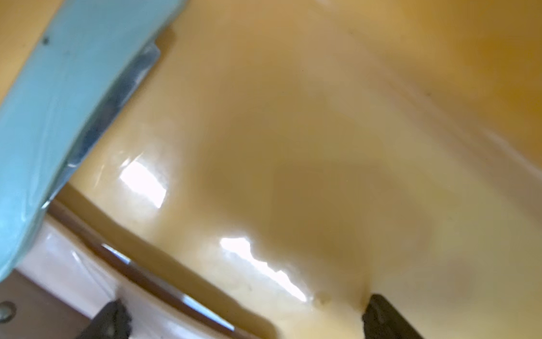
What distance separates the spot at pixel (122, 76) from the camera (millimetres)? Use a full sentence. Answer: The distance from the camera to the spot at pixel (122, 76) is 75 millimetres.
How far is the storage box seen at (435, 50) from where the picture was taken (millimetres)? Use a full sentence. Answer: Seen from the camera, the storage box seen at (435, 50) lies at a depth of 82 millimetres.
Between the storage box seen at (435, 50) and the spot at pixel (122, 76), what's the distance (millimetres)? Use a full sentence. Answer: The storage box seen at (435, 50) and the spot at pixel (122, 76) are 77 millimetres apart.
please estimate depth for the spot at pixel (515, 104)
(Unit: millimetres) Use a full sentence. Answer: As far as I can tell, the spot at pixel (515, 104) is 87 millimetres from the camera.
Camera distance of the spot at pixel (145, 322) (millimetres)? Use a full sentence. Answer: As far as I can tell, the spot at pixel (145, 322) is 97 millimetres from the camera.
